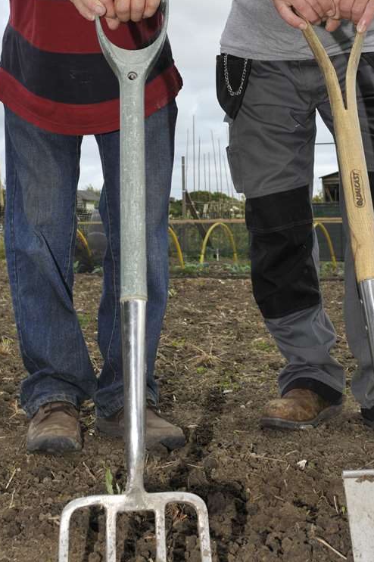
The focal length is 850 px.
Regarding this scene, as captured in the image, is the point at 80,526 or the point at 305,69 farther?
the point at 305,69

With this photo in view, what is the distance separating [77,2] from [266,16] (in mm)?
830

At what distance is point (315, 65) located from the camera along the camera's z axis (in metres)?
2.51

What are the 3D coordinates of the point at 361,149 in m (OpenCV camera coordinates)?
(0.40, -0.30, 1.90)

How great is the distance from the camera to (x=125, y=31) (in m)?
2.33

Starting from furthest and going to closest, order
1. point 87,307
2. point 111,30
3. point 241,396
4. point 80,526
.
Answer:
1. point 87,307
2. point 241,396
3. point 111,30
4. point 80,526

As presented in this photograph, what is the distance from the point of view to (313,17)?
6.59 ft

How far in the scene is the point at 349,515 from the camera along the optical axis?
5.41 ft

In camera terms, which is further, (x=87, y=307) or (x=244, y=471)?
(x=87, y=307)

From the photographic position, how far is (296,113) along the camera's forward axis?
2.56m

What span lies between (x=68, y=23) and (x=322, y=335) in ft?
3.96

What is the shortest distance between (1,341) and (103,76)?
2.10 m

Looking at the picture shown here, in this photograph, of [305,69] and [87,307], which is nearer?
[305,69]

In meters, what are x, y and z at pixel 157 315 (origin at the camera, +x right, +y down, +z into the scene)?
(-0.08, 0.09, 2.43)

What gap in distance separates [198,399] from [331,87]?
142cm

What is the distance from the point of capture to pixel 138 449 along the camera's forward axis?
1.68 m

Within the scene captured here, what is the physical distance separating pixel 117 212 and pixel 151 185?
21 centimetres

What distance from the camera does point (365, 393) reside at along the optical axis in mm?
2520

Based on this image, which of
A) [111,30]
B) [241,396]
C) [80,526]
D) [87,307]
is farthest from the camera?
[87,307]

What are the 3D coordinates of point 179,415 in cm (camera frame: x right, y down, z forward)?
(-2, 42, 280)

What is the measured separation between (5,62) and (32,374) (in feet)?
3.04

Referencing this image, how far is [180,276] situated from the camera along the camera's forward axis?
7.78 m

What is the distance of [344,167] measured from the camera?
74.9 inches
